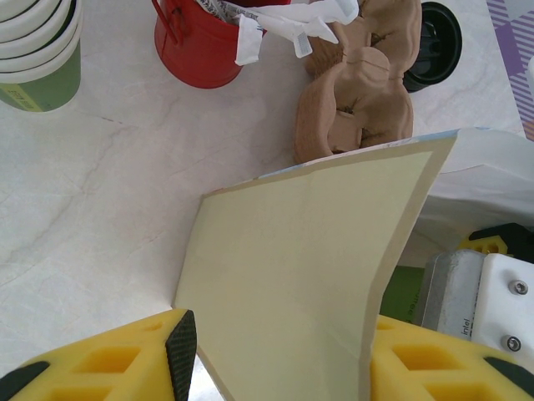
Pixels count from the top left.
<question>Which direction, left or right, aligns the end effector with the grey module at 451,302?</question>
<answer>Looks like right.</answer>
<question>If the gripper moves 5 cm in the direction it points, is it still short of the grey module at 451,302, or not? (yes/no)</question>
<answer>No</answer>
